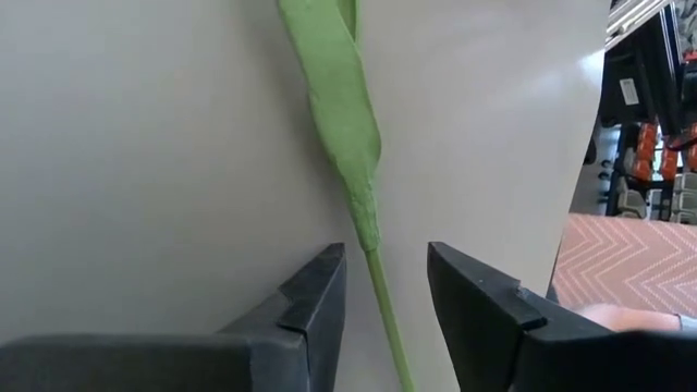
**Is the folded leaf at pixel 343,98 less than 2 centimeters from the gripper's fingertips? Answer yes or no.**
no

